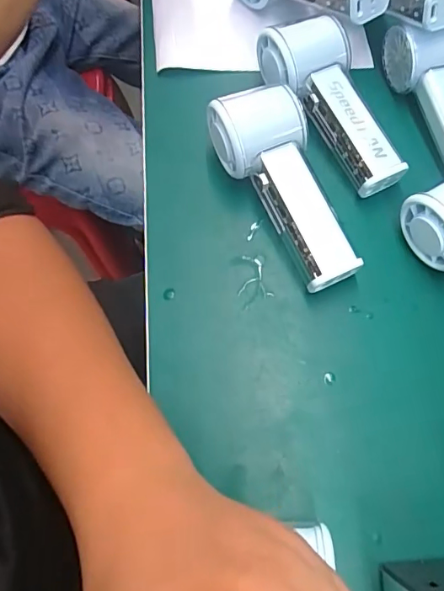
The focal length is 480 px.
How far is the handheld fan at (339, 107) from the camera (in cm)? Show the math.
Edges: (287, 25), (368, 197)
Actual size: about 14.7 cm
Apparent size = sqrt((368 - 287)^2 + (197 - 25)^2) = 190 px
Depth = focal length * actual size / apparent size = 480 * 14.7 / 190 = 37.1 cm
